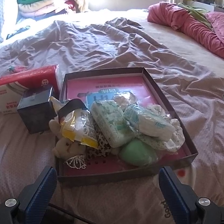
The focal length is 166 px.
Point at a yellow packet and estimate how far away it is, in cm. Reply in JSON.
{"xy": [80, 129], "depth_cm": 22.5}
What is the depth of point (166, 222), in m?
0.253
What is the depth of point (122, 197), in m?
0.241
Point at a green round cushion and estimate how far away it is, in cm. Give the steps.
Location: (139, 154)
Endpoints: (133, 165), (146, 144)
Span in the image = sqrt((146 - 133)^2 + (165 - 144)^2) = 25 px
Physical span: about 3.7 cm
Depth = focal length * physical span / span in the image = 166 * 3.7 / 25 = 24.6 cm
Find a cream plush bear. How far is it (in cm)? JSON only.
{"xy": [65, 147], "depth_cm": 23.7}
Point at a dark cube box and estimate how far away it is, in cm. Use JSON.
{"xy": [34, 109], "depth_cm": 30.3}
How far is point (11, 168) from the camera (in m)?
0.265
